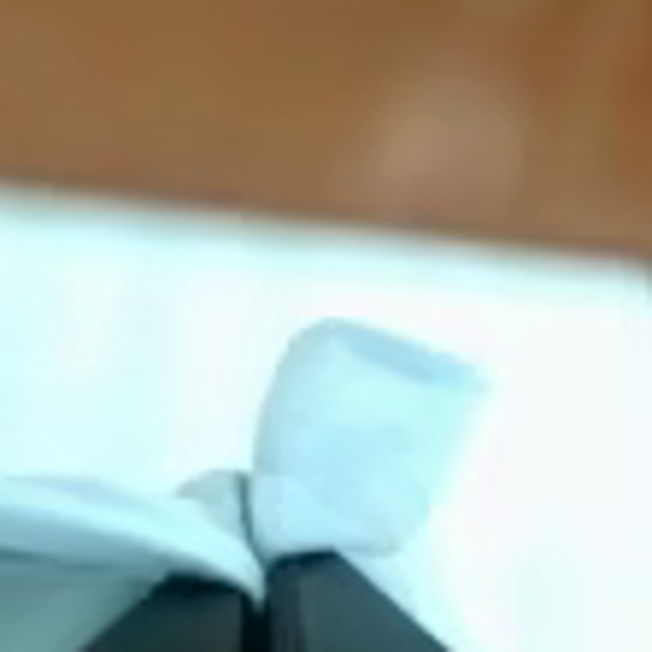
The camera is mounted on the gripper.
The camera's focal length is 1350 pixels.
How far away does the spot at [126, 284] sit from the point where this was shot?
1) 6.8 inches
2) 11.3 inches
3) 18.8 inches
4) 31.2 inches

4

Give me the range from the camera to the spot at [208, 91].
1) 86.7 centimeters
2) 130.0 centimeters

1

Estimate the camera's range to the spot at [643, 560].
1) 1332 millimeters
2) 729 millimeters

2

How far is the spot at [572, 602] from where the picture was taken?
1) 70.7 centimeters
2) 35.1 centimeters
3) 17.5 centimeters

1

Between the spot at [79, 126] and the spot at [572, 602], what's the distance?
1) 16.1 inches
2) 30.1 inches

1

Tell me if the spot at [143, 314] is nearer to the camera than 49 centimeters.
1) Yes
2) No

2

